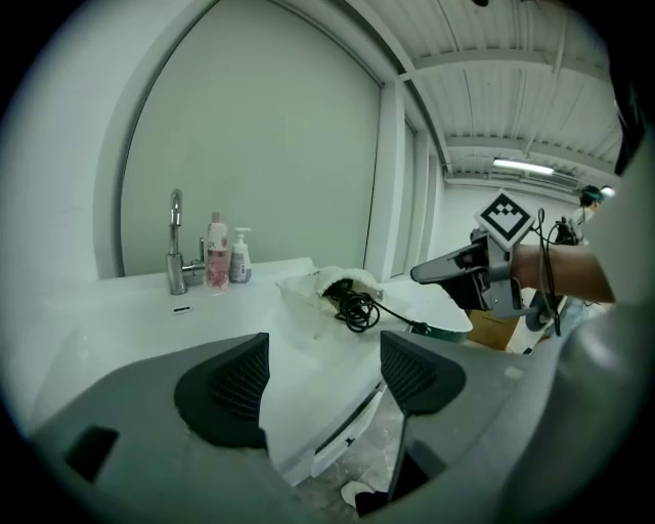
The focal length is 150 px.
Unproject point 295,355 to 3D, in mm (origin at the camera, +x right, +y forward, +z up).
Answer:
(-53, 226, -156)

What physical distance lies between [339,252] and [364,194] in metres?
0.516

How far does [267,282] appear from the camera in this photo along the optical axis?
19.43 inches

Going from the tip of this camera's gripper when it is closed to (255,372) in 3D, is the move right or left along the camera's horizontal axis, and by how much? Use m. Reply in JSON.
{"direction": "left", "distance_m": 0.044}

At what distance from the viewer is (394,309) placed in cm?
37.4

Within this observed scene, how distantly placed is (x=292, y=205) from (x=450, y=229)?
375.6 cm

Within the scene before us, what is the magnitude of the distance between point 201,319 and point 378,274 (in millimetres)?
1255

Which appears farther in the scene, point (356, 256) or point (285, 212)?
point (356, 256)

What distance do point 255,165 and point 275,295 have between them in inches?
21.05

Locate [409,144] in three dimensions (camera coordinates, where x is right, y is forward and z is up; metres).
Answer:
(1.062, 1.583, 1.494)

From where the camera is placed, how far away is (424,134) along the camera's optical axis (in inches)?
62.84

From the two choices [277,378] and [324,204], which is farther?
[324,204]

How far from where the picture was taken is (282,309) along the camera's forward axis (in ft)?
1.279

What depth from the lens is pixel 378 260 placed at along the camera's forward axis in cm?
128.8

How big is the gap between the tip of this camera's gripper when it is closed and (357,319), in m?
0.239

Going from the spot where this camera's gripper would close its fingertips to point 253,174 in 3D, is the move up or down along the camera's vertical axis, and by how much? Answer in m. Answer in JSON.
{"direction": "up", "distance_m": 0.409}

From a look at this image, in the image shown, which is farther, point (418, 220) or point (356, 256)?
point (418, 220)

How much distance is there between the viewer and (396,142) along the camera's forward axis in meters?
1.077

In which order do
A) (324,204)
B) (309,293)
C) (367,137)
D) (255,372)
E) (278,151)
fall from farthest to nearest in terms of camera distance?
(367,137)
(324,204)
(278,151)
(309,293)
(255,372)

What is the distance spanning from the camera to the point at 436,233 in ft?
8.918

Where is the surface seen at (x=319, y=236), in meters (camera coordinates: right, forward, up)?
(-0.046, 0.898, 0.137)

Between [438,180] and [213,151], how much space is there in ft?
10.733

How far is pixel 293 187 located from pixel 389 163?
94.4cm

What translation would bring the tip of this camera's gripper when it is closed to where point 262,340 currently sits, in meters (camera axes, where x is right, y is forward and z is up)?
(-0.042, -0.037, 0.011)

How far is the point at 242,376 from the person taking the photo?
0.054 meters

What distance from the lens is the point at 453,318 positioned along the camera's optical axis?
60.9cm

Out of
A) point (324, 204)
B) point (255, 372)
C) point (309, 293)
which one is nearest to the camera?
point (255, 372)
